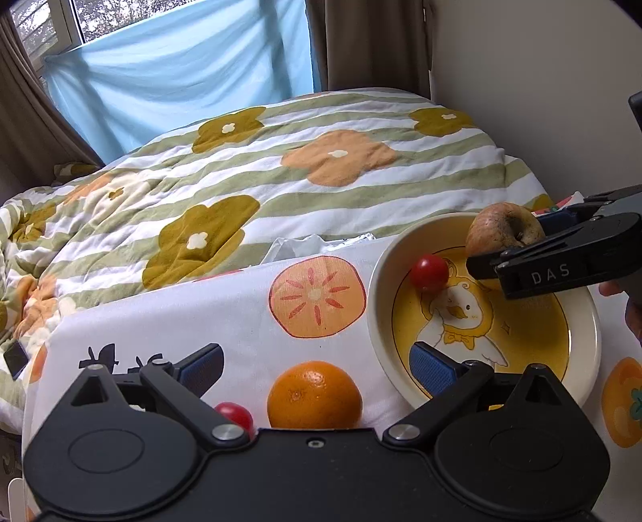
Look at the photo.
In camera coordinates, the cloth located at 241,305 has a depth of 10 inches.
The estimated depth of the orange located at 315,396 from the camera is 6 inches.
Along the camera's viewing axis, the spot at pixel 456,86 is 37 inches out.
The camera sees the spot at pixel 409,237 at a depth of 9 inches.
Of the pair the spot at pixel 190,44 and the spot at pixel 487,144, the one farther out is the spot at pixel 190,44.
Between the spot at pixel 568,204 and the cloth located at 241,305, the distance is 16 inches.
